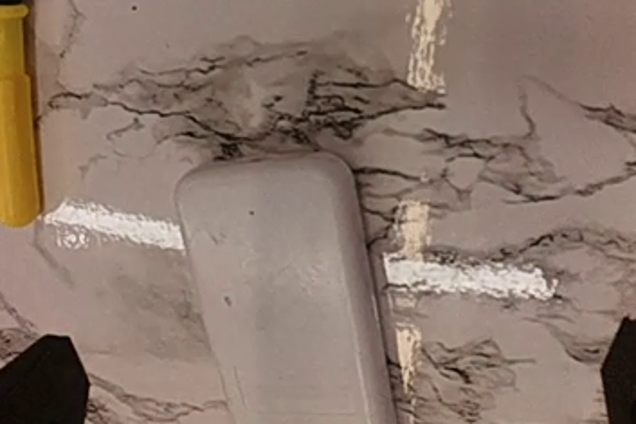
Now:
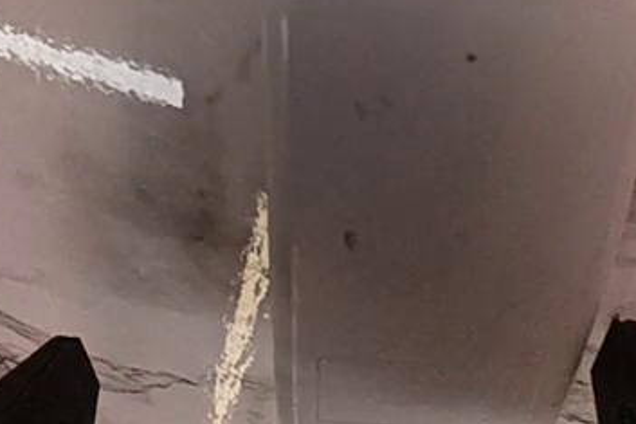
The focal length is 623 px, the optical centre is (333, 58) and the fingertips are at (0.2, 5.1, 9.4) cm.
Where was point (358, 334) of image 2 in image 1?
[247, 353]
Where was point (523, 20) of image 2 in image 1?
[269, 194]
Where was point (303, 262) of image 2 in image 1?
[211, 315]
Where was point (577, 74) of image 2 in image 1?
[301, 214]
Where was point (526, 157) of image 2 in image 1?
[290, 255]
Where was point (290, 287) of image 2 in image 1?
[211, 331]
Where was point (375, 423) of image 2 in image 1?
[277, 413]
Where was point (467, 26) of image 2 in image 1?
[247, 198]
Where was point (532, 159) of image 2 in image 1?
[293, 256]
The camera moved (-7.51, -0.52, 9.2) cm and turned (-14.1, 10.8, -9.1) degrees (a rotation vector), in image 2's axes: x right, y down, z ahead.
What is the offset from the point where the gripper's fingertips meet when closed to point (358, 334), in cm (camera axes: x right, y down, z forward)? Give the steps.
In image 1: (247, 353)
Lens distortion: too large to triangulate
Depth by eye ≈ 9.1 cm
Right of the camera ≈ 0.4 cm
Down from the camera ≈ 4.3 cm
From the fingertips = (right, down, depth) − fingertips = (0.4, 4.3, 9.1) − (0.2, 5.1, 9.4) = (0.2, -0.8, -0.3) cm
If I closed now, would that point be between the fingertips? yes
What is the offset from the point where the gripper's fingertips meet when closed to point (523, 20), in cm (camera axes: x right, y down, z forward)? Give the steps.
In image 1: (269, 194)
Lens distortion: small
With the camera's turn undone = (269, 194) rotated by (14.1, -10.8, 9.1) degrees = (140, 20)
Shift in x = 140 − 523 = -383 px
Pixels from centre = 140 − 333 = -193 px
Depth = (focal length × move right − pixels from centre × move ahead) ÷ shift = (623 × (-7.51) − (-193) × 9.2) ÷ (-383) = (-4678.73 − (-1775.6)) ÷ (-383) = -2903.13 ÷ (-383) = 7.6 cm
Right of the camera = (x − centre x) × depth ÷ focal length = (523 − 333) × 7.6 ÷ 623 = 2.3 cm
Down from the camera = (y − centre y) × depth ÷ focal length = (20 − 58) × 7.6 ÷ 623 = -0.5 cm
From the fingertips = (right, down, depth) − fingertips = (2.3, -0.5, 7.6) − (0.2, 5.1, 9.4) = (2.1, -5.6, -1.8) cm
If I closed now, would that point be between the fingertips? no
